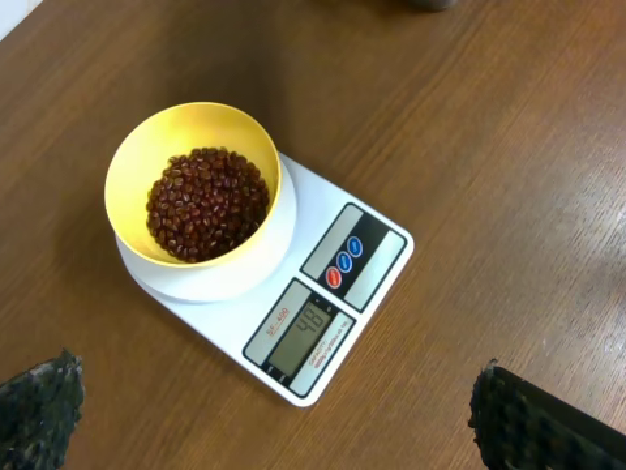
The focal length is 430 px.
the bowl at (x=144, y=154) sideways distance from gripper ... 0.102 metres to the left
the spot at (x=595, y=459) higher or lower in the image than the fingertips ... lower
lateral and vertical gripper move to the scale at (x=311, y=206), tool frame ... 0.022 metres to the right, 0.053 metres down
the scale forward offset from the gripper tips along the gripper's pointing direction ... 0.238 metres
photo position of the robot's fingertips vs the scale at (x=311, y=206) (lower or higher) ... lower
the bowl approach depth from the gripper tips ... 0.234 metres
